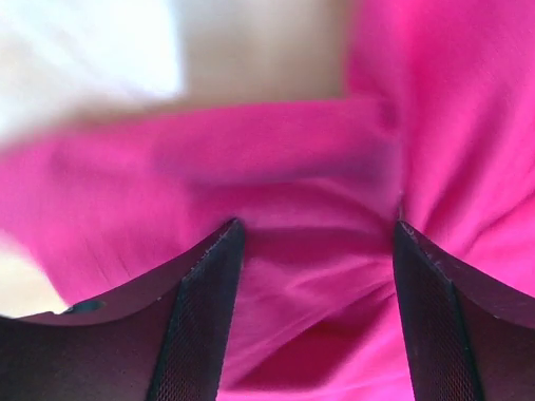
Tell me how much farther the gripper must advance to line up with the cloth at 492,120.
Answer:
around 2.0 centimetres
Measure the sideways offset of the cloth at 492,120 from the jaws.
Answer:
right: 5.7 centimetres
